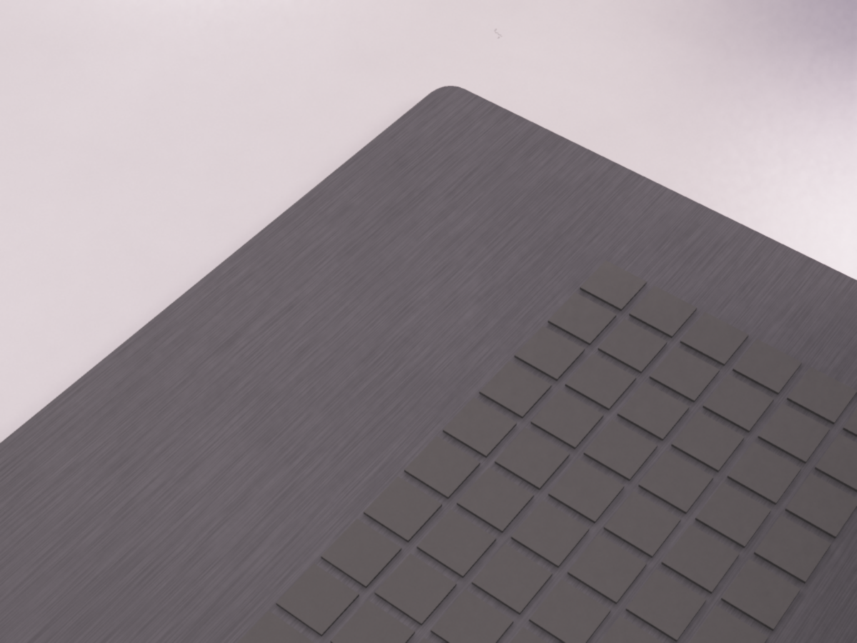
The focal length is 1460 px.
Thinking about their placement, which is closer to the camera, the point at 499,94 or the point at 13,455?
the point at 13,455

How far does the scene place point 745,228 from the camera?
0.503 metres

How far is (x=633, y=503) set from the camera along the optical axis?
42.1 centimetres

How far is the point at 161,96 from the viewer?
0.561 metres

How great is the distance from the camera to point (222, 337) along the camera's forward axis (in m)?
0.461

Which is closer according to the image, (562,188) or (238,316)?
(238,316)

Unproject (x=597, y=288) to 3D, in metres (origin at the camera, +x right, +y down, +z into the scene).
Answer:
(0.055, -0.011, 0.480)

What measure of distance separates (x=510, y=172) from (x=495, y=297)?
0.062 meters

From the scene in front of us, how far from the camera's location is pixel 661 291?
0.480 m

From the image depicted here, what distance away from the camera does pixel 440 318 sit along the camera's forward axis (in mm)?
470

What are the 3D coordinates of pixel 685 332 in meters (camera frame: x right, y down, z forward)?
(0.082, 0.004, 0.469)

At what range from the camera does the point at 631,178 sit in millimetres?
519

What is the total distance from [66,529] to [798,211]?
281mm

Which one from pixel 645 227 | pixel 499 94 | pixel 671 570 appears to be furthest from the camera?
pixel 499 94

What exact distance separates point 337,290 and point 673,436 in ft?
0.389

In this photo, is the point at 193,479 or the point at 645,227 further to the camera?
the point at 645,227

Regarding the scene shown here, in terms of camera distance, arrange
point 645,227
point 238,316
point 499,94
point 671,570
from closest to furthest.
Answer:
point 671,570
point 238,316
point 645,227
point 499,94

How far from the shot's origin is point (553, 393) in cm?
45.0

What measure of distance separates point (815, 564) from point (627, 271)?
12.3cm

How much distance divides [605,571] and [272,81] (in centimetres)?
25.5

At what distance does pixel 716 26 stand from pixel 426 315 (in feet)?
0.706

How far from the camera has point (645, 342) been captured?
464 millimetres

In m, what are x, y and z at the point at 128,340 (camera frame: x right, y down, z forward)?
(-0.094, 0.006, 0.459)
